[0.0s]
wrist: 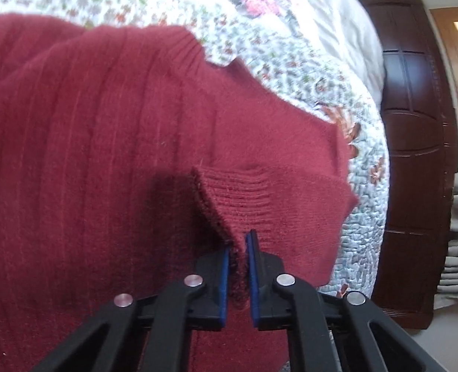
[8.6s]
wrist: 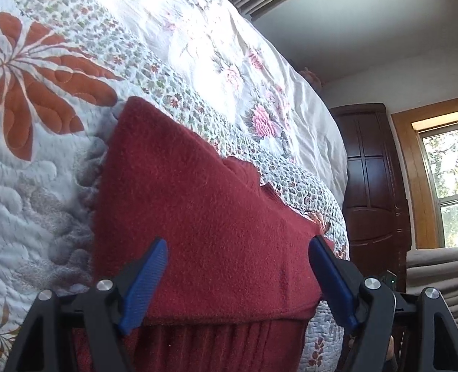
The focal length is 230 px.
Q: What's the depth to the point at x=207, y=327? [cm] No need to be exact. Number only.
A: 19
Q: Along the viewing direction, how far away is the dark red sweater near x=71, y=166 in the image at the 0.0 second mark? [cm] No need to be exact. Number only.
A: 9
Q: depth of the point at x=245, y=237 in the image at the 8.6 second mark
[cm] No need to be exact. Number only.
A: 24
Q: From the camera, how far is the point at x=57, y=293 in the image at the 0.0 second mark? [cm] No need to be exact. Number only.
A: 8
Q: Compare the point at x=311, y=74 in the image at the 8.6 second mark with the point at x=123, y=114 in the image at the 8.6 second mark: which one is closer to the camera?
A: point at x=123, y=114 in the image at the 8.6 second mark
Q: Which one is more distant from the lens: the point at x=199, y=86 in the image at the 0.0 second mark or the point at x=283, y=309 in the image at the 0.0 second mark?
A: point at x=199, y=86 in the image at the 0.0 second mark
